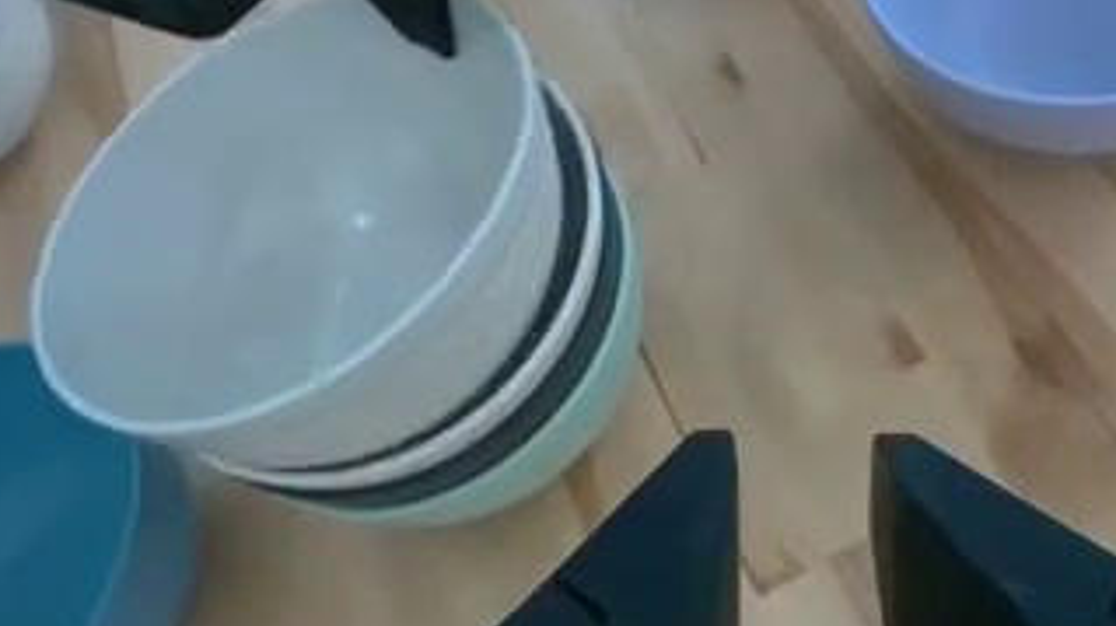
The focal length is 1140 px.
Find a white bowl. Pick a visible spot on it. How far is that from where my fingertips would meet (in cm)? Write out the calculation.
Where the fingertips would meet: pixel (834, 483), depth ≈ 10.9 cm
White bowl: pixel (302, 236), depth ≈ 36.7 cm
Forward = object depth − fingertip depth = 36.7 − 10.9 = 25.8 cm
Right of the fingertips ≈ -14.7 cm
Down from the fingertips ≈ -3.6 cm
Straight-line distance = √(forward² + right² + down²) = √(25.8² + (-14.7)² + (-3.6)²) = 29.9 cm
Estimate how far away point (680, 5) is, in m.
0.490
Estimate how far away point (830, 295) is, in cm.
40.8
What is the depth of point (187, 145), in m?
0.347
